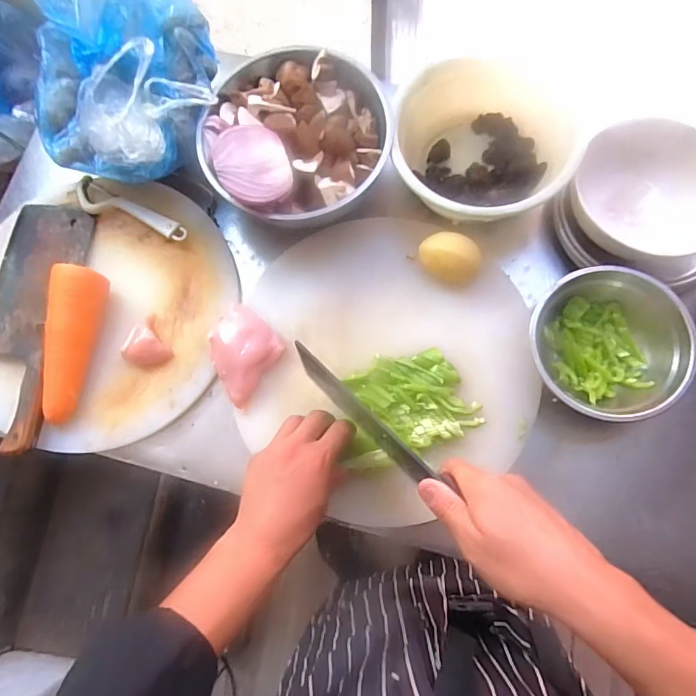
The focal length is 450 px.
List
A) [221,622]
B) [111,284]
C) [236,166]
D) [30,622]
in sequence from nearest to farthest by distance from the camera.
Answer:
[221,622] → [236,166] → [111,284] → [30,622]

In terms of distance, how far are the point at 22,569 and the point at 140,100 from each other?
1.123 meters

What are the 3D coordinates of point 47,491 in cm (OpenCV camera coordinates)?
(-73.5, 35.0, 110.3)

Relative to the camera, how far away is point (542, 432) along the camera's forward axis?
1.695ft

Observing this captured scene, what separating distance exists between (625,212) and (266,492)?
530 mm

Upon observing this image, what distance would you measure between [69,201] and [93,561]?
0.965 m

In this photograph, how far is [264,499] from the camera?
415mm

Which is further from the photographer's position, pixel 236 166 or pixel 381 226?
pixel 381 226

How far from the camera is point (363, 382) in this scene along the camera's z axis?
533mm

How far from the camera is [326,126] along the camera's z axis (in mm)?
575

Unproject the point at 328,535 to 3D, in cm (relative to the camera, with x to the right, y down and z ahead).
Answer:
(-5.7, 55.7, 133.8)

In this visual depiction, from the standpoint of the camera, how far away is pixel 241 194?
1.666ft

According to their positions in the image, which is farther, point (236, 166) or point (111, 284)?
point (111, 284)

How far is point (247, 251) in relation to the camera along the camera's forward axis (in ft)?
2.000

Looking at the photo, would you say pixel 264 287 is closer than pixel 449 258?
No

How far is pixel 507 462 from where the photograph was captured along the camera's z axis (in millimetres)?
521

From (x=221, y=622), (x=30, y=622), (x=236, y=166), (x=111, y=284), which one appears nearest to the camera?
(x=221, y=622)

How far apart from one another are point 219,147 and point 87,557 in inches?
44.47

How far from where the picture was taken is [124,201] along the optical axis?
595mm

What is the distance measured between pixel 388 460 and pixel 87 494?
39.45 inches

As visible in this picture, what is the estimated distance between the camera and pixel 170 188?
2.023 ft

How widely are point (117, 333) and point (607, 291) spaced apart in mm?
594

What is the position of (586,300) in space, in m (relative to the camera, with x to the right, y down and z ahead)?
(0.291, -0.058, 0.551)
